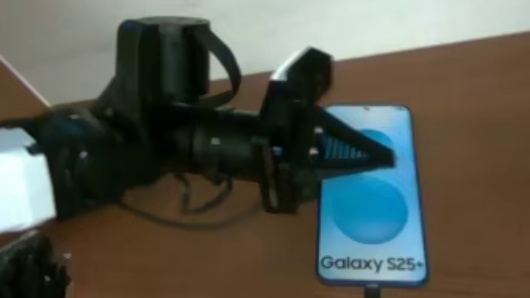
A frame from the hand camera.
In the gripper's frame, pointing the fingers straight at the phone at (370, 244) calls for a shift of 0.042 m to the right and 0.187 m down.
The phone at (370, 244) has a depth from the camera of 0.360 m.
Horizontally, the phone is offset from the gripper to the right.
